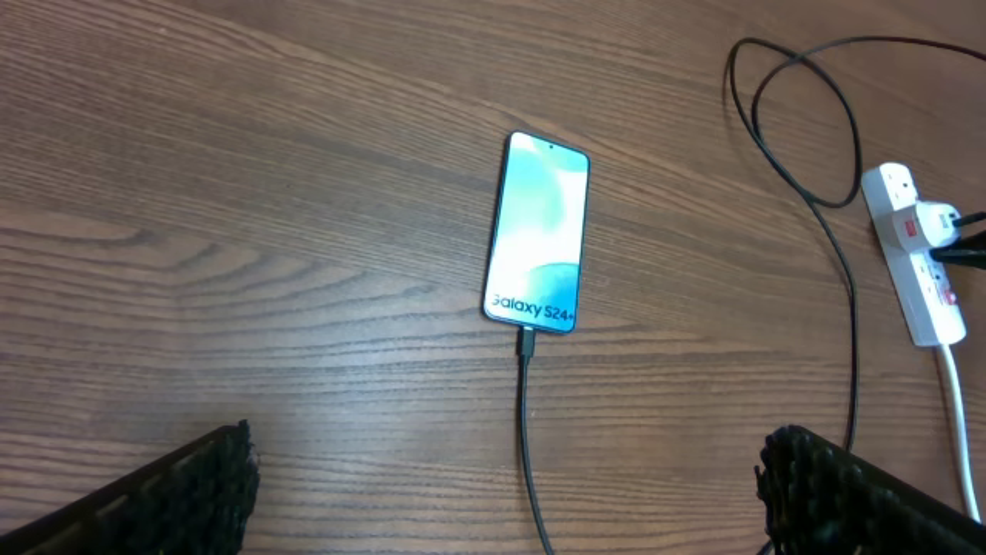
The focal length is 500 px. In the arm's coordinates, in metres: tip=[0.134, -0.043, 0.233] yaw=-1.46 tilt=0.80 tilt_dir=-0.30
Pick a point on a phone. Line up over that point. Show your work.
Phone: pixel (539, 230)
Spot straight below the gripper: (341, 423)
Offset right in the picture ≈ 0.137 m
Offset up in the picture ≈ 0.146 m
Picture right, in the arm's axes = (cos(yaw), sin(yaw)) = (cos(-1.46), sin(-1.46)) = (0.111, -0.994)
Picture up, in the arm's axes = (-sin(yaw), cos(yaw)) = (0.994, 0.111)
Move = offset right × picture right + offset up × picture up = 0.137 × (0.111, -0.994) + 0.146 × (0.994, 0.111) = (0.160, -0.120) m
Goal = tip + move = (0.134, -0.043) + (0.160, -0.120) = (0.294, -0.163) m
Length of the move = √(0.160² + (-0.120)²) = 0.200 m
Lined up already (within 0.02 m)? 0.200 ≥ 0.02, so no
